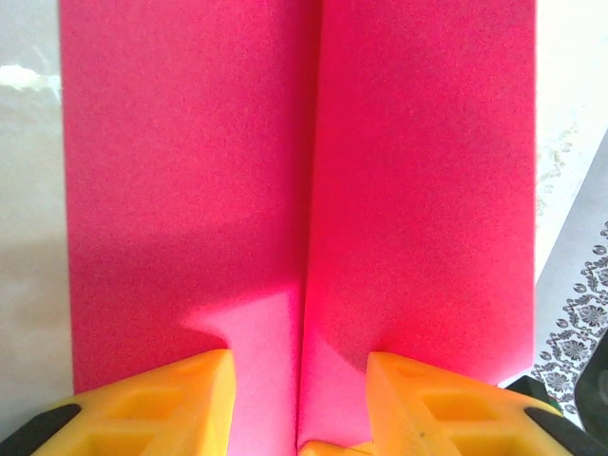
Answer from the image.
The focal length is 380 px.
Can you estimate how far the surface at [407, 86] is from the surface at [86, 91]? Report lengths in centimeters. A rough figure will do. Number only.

6

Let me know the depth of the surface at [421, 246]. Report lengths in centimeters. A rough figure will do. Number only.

8

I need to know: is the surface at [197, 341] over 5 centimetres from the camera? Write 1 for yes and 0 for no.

1

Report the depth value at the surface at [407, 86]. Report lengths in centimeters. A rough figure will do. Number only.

8

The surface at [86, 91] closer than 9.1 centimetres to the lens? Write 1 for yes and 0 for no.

1

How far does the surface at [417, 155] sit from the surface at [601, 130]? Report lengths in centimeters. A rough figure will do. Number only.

45

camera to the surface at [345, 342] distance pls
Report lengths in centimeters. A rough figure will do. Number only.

10

